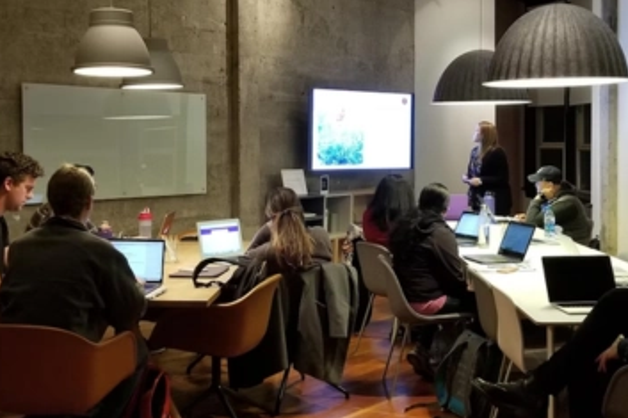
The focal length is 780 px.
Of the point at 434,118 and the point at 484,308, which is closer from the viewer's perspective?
the point at 484,308

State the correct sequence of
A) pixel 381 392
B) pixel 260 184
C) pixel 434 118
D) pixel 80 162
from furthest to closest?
pixel 434 118
pixel 260 184
pixel 80 162
pixel 381 392

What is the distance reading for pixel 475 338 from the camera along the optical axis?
413 cm

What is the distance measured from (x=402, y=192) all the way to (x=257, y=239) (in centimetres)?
159

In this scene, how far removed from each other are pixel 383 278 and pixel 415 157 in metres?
4.79

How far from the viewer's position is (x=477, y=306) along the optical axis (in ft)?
13.6

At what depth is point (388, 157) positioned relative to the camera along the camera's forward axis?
864 centimetres

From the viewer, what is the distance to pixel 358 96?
8.29 meters

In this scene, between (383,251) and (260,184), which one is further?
(260,184)

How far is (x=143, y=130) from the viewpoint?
674 cm

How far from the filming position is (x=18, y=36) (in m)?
5.86

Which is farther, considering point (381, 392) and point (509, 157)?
point (509, 157)

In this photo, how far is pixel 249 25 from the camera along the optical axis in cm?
737

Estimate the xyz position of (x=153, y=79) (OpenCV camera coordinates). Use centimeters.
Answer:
(-102, -83, 502)

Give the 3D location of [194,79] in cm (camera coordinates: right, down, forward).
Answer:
(-108, -117, 707)

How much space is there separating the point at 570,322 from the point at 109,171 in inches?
173

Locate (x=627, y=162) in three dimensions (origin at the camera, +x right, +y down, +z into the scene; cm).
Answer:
(291, -43, 719)

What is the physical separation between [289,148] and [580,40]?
475 cm

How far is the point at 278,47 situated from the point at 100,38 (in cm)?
374

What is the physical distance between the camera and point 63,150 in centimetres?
620

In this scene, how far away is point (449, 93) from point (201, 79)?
241cm

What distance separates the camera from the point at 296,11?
25.7 ft

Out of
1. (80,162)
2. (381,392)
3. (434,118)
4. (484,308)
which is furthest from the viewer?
(434,118)
